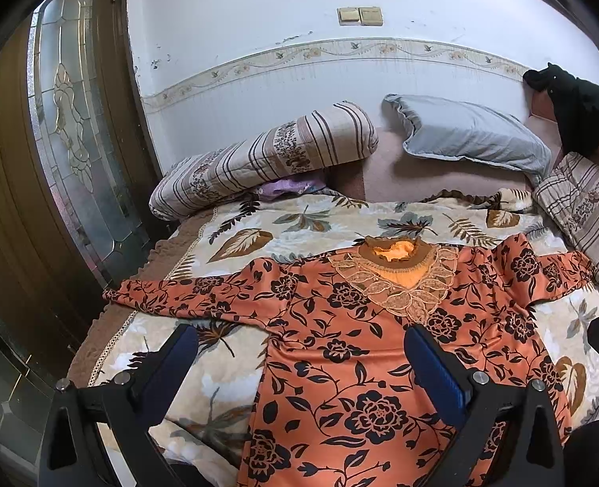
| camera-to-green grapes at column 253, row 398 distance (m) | Can't see any green grapes. |
| pixel of the leaf-patterned blanket | column 237, row 237 |
| pixel of the striped bolster | column 261, row 158 |
| the grey pillow at column 471, row 134 depth value (m) | 0.517 |
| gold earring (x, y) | Not visible. |
| sensor-to-spot at column 124, row 167 distance (m) | 0.840 |
